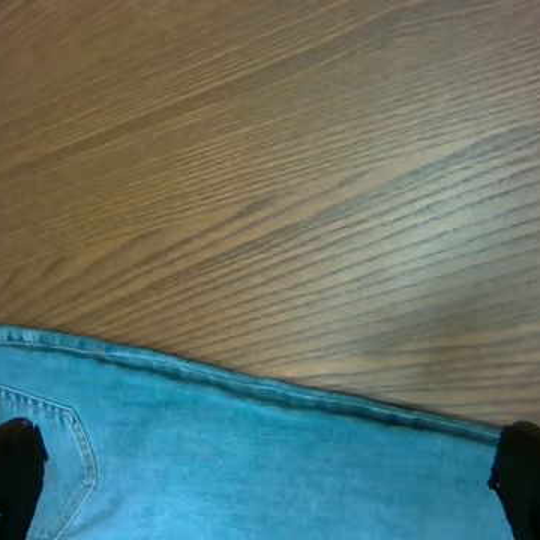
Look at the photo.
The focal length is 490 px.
<question>From the tips of the fingers, how far is it to the denim? Answer in cm. Tell me briefly.</question>
<answer>The straight-line distance between the gripper tips and the denim is 28.4 centimeters.</answer>
